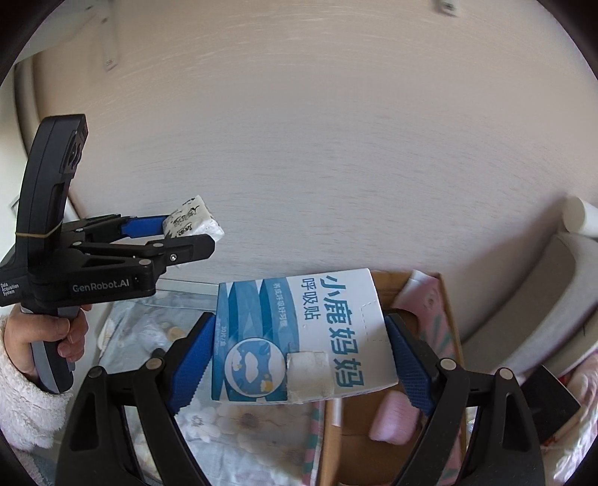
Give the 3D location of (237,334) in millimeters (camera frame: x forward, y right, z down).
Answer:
(103, -28, 38)

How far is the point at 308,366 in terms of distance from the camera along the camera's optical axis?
0.299 ft

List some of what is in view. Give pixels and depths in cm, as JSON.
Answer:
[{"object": "open cardboard box", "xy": [452, 329], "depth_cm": 24.4}]

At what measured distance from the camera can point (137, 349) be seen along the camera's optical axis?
0.35m

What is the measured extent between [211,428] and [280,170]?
14.90 inches

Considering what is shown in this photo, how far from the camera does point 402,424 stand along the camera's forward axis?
21.9 centimetres

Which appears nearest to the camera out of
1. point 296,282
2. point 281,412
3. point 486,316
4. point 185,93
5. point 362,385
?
point 362,385

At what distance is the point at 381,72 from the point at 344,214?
0.17 m

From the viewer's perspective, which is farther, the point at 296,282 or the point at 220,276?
the point at 220,276

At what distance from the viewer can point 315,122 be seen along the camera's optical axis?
0.20m

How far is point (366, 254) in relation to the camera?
0.32 meters

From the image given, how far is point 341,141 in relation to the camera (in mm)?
214

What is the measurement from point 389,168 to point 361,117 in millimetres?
65

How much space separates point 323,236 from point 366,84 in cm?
19.9

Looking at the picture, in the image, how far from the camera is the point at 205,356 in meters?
0.09

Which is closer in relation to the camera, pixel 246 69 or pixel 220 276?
pixel 246 69

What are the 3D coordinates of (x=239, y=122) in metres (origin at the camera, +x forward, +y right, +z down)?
(0.208, -0.061, -0.141)

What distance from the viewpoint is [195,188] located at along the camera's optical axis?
10.71 inches
